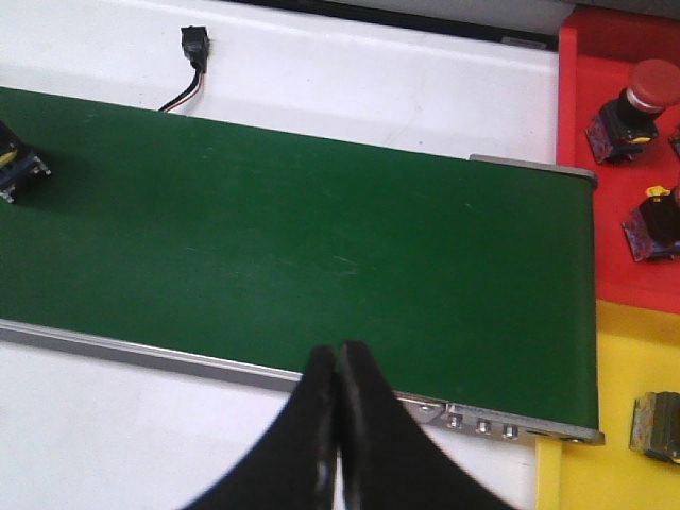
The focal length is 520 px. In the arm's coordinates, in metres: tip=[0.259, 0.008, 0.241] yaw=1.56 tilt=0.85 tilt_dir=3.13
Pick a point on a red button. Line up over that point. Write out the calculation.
Red button: pixel (655, 79)
Spot straight below the gripper: (351, 462)
Offset right in the picture ≈ 0.203 m
Offset up in the picture ≈ 0.224 m
Picture right, in the arm's axes = (cos(yaw), sin(yaw)) = (cos(1.56), sin(1.56)) = (0.011, 1.000)
Picture up, in the arm's axes = (-sin(yaw), cos(yaw)) = (-1.000, 0.011)
Move = offset right · picture right + offset up · picture up = 0.203 · (0.011, 1.000) + 0.224 · (-1.000, 0.011) = (-0.222, 0.205) m
Target = tip + move = (0.259, 0.008) + (-0.222, 0.205) = (0.037, 0.213) m
Length of the move = √((-0.222)² + 0.205²) = 0.302 m
Lined up before moving (within 0.02 m)? 0.302 ≥ 0.02, so no
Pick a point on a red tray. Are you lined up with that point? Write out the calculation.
Red tray: pixel (602, 41)
Spot straight below the gripper: (351, 462)
Offset right in the picture ≈ 0.217 m
Offset up in the picture ≈ 0.319 m
Picture right, in the arm's axes = (cos(yaw), sin(yaw)) = (cos(1.56), sin(1.56)) = (0.011, 1.000)
Picture up, in the arm's axes = (-sin(yaw), cos(yaw)) = (-1.000, 0.011)
Move = offset right · picture right + offset up · picture up = 0.217 · (0.011, 1.000) + 0.319 · (-1.000, 0.011) = (-0.317, 0.221) m
Target = tip + move = (0.259, 0.008) + (-0.317, 0.221) = (-0.058, 0.229) m
Length of the move = √((-0.317)² + 0.221²) = 0.386 m
Lined up (within 0.02 m)? 0.386 ≥ 0.02, so no
